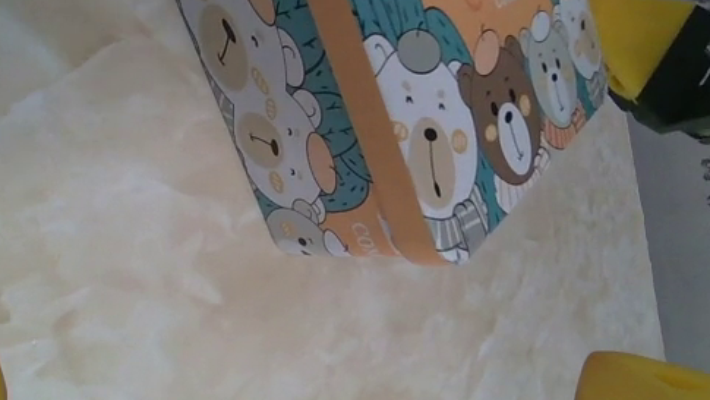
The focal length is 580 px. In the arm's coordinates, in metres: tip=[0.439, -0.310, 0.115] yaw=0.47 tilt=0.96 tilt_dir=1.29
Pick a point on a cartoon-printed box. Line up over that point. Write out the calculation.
Cartoon-printed box: pixel (384, 2)
Where the gripper would land: (49, 332)
Error right in the picture ≈ 0.054 m
Error up in the picture ≈ 0.091 m
Picture right, in the arm's axes = (cos(yaw), sin(yaw)) = (cos(0.47), sin(0.47)) = (0.892, 0.453)
Picture up, in the arm's axes = (-sin(yaw), cos(yaw)) = (-0.453, 0.892)
Move = error right × picture right + error up × picture up = 0.054 × (0.892, 0.453) + 0.091 × (-0.453, 0.892) = (0.007, 0.106) m
Goal = tip + move = (0.439, -0.310) + (0.007, 0.106) = (0.446, -0.204) m
Length of the move = √(0.007² + 0.106²) = 0.106 m
Lined up before moving (within 0.02 m)? 0.106 ≥ 0.02, so no
